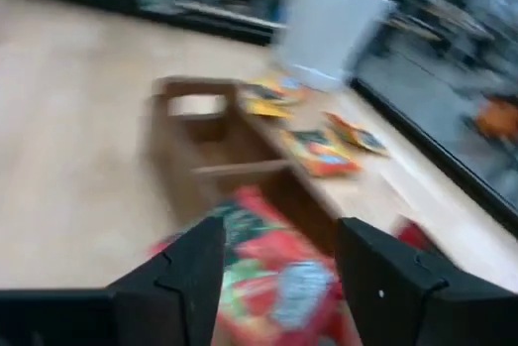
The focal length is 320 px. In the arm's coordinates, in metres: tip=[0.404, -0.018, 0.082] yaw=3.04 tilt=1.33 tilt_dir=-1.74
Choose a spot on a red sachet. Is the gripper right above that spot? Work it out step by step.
Red sachet: at (275, 262)
Spot straight below the gripper: (246, 291)
Error right in the image ≈ 0.011 m
Error up in the image ≈ 0.013 m
Image right, in the arm's axes = (cos(yaw), sin(yaw)) = (cos(3.04), sin(3.04)) = (-0.995, 0.101)
Image up, in the arm's axes = (-sin(yaw), cos(yaw)) = (-0.101, -0.995)
Move = error right · image right + error up · image up = 0.011 · (-0.995, 0.101) + 0.013 · (-0.101, -0.995) = (-0.012, -0.012) m
Target = tip + move = (0.404, -0.018) + (-0.012, -0.012) = (0.392, -0.030) m
Length of the move = √((-0.012)² + (-0.012)²) = 0.017 m
Lined up (within 0.02 m)? 0.017 < 0.02, so yes
